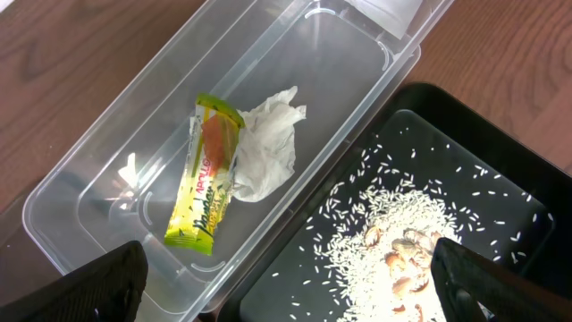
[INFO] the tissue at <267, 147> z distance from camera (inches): 10
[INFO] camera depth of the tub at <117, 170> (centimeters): 24
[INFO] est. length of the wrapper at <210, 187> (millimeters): 128
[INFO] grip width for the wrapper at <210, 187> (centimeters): 4
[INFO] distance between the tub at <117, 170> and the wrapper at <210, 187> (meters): 0.08
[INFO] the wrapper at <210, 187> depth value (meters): 0.24
